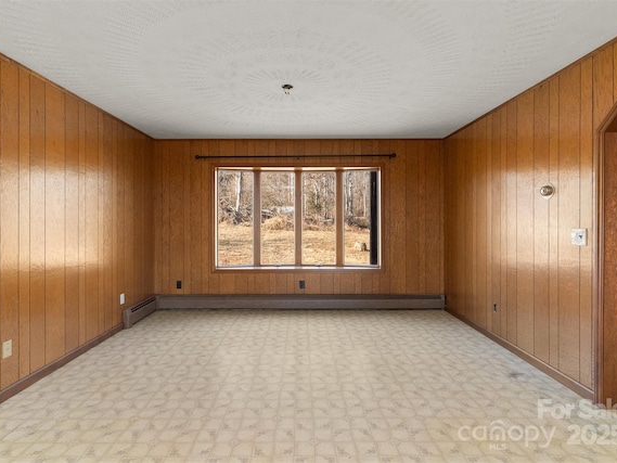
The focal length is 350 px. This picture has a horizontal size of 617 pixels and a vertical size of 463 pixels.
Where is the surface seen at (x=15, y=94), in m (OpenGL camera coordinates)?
(-2.18, 1.02, -2.55)

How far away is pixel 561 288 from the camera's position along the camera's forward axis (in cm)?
279

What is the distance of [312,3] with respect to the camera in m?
1.92

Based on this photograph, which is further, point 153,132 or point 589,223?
point 153,132

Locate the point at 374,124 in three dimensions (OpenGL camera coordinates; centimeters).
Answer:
(82, 133, -432)

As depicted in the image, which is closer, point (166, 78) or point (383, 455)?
point (383, 455)

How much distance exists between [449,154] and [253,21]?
3680 mm

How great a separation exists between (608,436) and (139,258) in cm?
483

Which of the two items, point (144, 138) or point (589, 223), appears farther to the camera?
point (144, 138)

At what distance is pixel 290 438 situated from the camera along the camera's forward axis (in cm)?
202

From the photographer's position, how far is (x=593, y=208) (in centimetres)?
247

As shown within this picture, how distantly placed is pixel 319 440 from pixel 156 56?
109 inches

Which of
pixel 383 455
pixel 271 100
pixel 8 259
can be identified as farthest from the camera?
pixel 271 100

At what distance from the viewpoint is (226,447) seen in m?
1.94

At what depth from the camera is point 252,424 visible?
85.0 inches

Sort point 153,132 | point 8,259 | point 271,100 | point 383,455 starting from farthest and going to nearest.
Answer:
point 153,132
point 271,100
point 8,259
point 383,455

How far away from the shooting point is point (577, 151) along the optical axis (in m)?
2.63

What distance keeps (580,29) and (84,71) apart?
3510 mm

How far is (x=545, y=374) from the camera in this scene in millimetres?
2913

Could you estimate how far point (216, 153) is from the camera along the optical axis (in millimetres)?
5116

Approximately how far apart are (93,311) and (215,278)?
180cm

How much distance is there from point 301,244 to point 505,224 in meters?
2.75

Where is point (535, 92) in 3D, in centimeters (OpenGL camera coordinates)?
(199, 122, -309)
